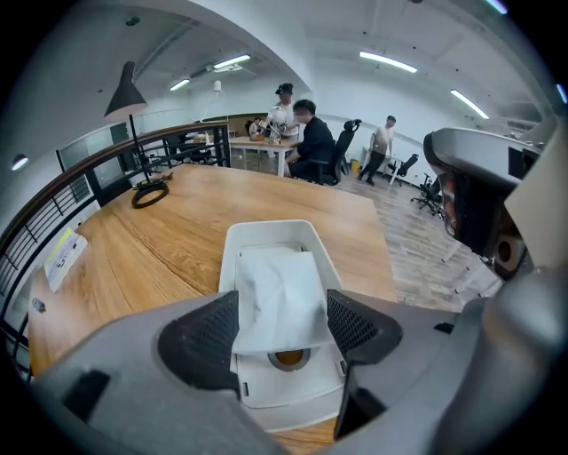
From the camera, how far is pixel (404, 275)? Answer: ~41.8 inches.
If I'm looking through this camera, how far away is the white rectangular plastic container at (266, 232)? Answer: ~8.3 inches.
Can you measure the white rectangular plastic container at (266, 232) to pixel (248, 227)? Answer: ~1.2 inches.
how far is it pixel (304, 148) to pixel (227, 280) Answer: ~61.0 inches.
Let me know the depth of pixel (227, 280). Answer: ~5.6 inches.
